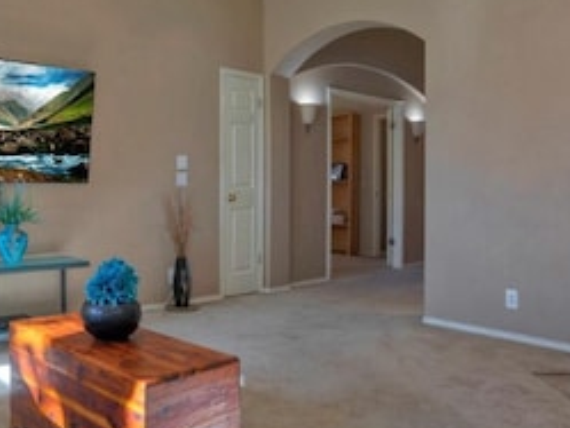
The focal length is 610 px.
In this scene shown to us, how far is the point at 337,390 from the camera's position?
10.9ft

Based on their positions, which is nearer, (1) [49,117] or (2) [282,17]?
(1) [49,117]

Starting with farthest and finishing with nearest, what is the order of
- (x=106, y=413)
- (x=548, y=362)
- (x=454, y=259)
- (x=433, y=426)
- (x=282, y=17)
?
(x=282, y=17), (x=454, y=259), (x=548, y=362), (x=433, y=426), (x=106, y=413)

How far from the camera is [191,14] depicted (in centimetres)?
521

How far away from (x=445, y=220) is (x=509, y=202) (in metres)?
0.51

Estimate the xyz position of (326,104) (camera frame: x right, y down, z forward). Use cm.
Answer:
(41, -123, 671)

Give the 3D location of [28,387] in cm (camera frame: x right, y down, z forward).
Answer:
(-104, 69, 243)

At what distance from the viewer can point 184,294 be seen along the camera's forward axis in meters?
5.18

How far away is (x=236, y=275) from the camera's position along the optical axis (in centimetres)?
582

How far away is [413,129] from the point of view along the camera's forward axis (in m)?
8.07

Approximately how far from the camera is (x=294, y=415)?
2.96 meters

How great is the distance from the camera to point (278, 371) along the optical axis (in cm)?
358

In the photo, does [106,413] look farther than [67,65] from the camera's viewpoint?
No

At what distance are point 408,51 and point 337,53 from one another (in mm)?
1270

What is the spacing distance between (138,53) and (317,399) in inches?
122

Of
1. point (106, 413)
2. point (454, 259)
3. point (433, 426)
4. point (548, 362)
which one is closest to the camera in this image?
point (106, 413)

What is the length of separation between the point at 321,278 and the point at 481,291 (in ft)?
7.58

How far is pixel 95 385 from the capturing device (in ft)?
6.82

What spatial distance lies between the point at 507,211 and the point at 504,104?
0.75 meters

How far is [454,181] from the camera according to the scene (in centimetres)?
474

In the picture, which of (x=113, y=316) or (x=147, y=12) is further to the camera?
(x=147, y=12)

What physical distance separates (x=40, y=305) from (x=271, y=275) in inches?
91.5

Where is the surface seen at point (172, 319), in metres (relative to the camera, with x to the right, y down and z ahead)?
(-0.91, 0.80, 4.82)
